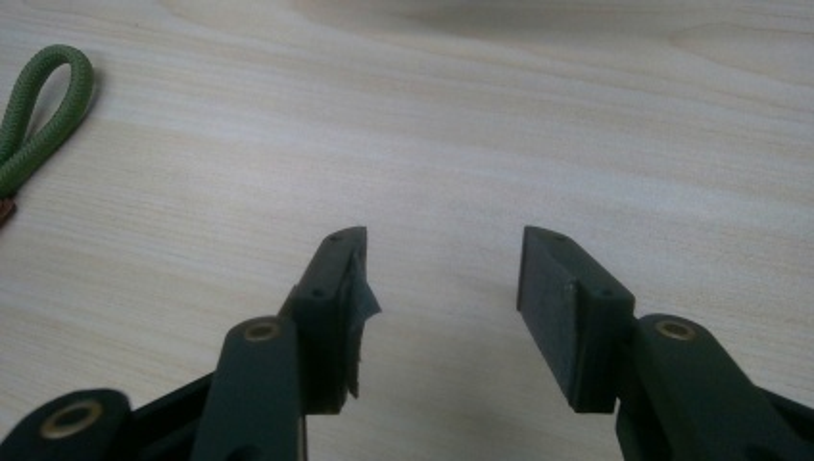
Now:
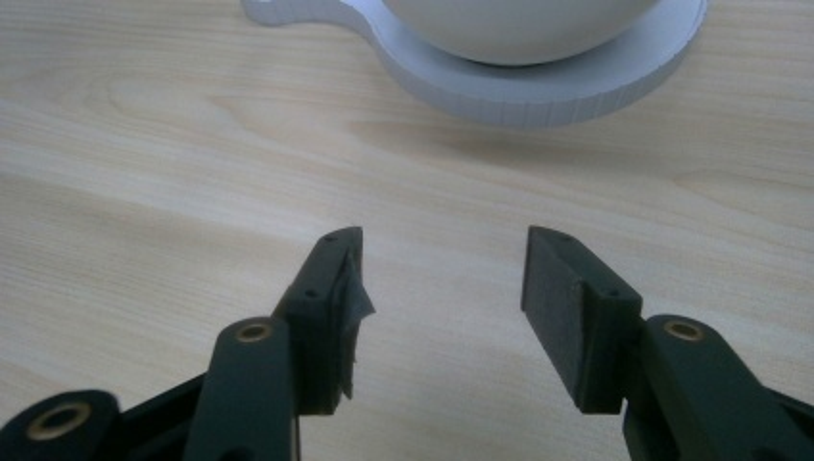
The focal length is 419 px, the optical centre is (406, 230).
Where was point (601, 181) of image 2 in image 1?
[584, 47]
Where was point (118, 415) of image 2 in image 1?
on the gripper
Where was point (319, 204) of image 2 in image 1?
[264, 98]
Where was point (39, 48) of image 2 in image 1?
out of view
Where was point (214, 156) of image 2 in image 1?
[141, 51]
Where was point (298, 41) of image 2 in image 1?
out of view
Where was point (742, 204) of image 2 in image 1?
[746, 62]
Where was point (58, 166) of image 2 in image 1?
out of view
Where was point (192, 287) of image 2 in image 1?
[136, 199]
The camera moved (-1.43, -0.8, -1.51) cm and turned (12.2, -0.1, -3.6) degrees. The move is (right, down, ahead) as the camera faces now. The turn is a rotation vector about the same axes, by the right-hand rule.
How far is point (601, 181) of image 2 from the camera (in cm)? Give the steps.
Same point in image 1: (584, 47)
Lens distortion: small
Without the rotation = (584, 47) rotated by (-12.2, 0.1, 3.6) degrees = (581, 156)
Disparity in y = 156 - 181 = -25 px
Pixels from centre = 156 - 230 = -74 px
Depth = (focal length * move down - pixels from centre * move ahead) / disparity = (419 * (-0.8) - (-74) * (-1.51)) / (-25) = (-335.2 - 111.74) / (-25) = -446.94 / (-25) = 17.9 cm
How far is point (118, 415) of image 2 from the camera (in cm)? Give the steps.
Same point in image 1: it moves with the camera, so can't triangulate
Depth by eye ~ 5.6 cm
